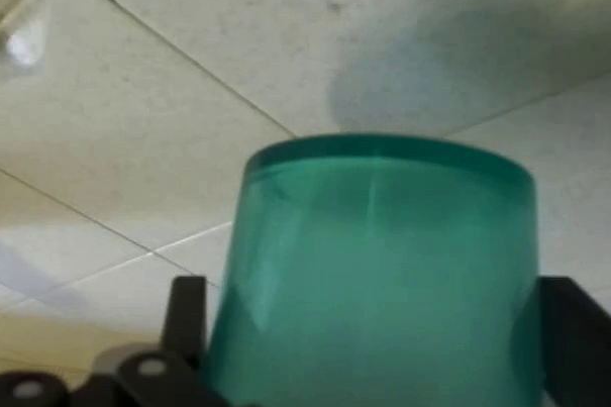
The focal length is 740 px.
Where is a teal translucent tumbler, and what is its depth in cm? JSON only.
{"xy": [373, 341], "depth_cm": 13.4}
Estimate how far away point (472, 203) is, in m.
0.146
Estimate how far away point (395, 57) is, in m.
0.184
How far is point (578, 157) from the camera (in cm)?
20.5
